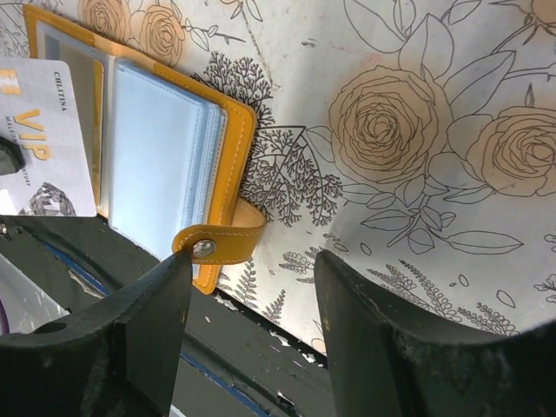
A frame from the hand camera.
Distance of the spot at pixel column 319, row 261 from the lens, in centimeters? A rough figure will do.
14cm.

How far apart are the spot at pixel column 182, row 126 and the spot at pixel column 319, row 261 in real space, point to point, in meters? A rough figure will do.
0.08m.

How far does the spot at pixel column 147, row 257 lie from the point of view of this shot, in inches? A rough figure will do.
9in.

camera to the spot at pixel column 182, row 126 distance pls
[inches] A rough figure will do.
6in.

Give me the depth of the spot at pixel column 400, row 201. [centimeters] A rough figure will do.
13cm.

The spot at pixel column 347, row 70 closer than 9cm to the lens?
No.

